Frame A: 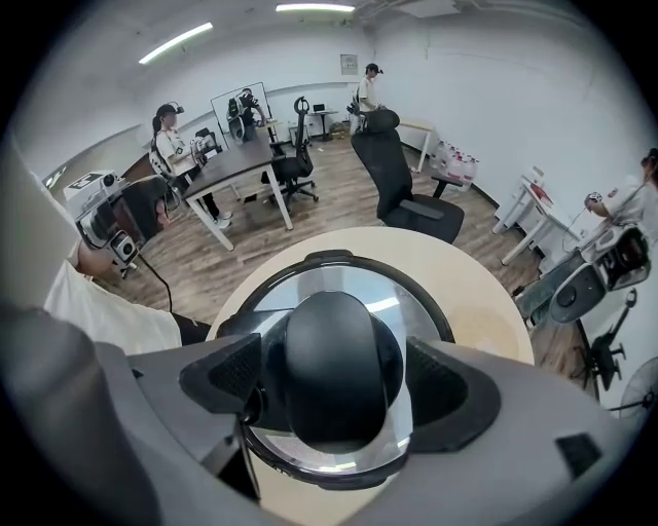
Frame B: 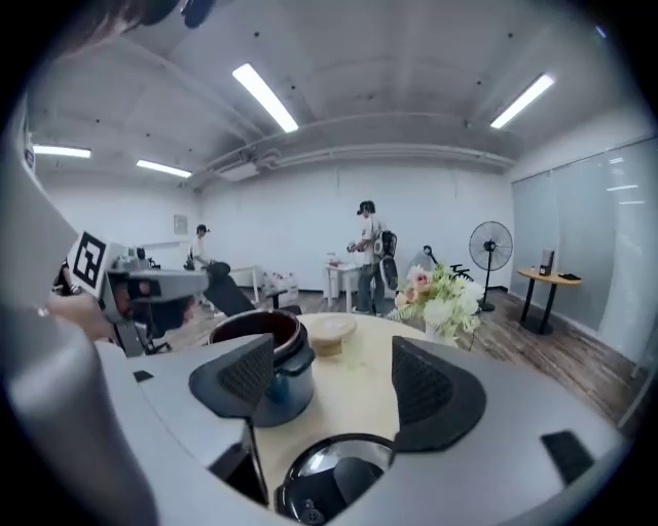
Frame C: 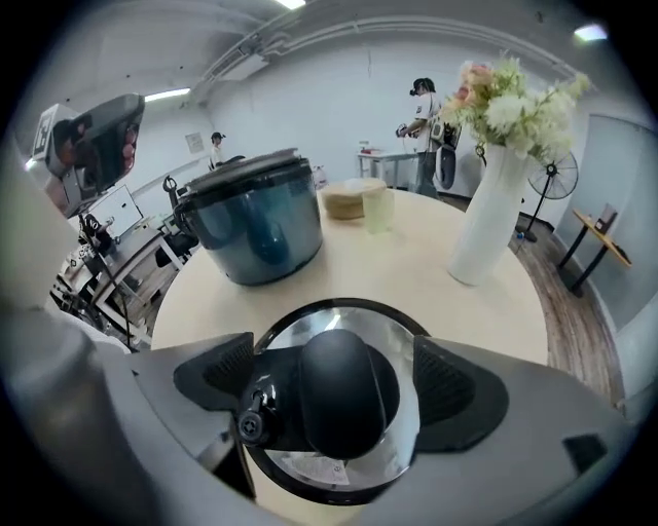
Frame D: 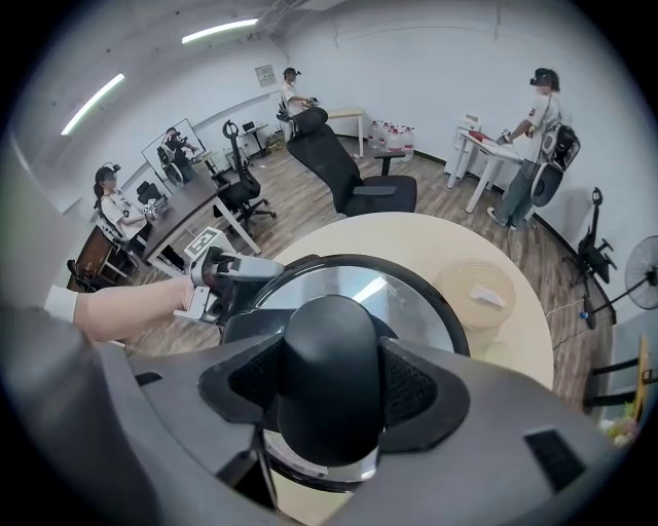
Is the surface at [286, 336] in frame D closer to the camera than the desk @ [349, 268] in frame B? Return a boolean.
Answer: true
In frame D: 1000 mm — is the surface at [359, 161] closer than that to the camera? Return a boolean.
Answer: false
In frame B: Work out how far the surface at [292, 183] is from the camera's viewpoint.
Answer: 3311 mm
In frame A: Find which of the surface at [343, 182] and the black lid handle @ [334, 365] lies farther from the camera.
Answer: the surface at [343, 182]
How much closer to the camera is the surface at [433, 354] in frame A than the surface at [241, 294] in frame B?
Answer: 1389 mm
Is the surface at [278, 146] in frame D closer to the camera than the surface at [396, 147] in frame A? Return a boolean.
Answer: false
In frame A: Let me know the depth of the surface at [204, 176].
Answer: 1070 mm
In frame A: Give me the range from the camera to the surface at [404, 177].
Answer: 1039 mm
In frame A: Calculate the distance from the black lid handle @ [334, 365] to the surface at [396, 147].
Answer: 1364 mm
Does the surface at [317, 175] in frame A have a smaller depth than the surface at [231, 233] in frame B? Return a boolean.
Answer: true
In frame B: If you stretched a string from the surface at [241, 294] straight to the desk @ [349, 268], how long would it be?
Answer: 1433 mm
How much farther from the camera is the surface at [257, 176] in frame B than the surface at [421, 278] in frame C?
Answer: 3244 mm
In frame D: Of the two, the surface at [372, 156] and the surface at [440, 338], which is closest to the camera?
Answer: the surface at [440, 338]
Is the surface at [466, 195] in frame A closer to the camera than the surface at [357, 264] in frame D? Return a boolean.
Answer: false
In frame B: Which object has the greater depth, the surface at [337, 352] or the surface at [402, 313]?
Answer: the surface at [337, 352]
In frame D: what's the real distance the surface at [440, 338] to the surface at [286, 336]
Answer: 133 mm
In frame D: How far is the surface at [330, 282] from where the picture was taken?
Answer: 146 mm
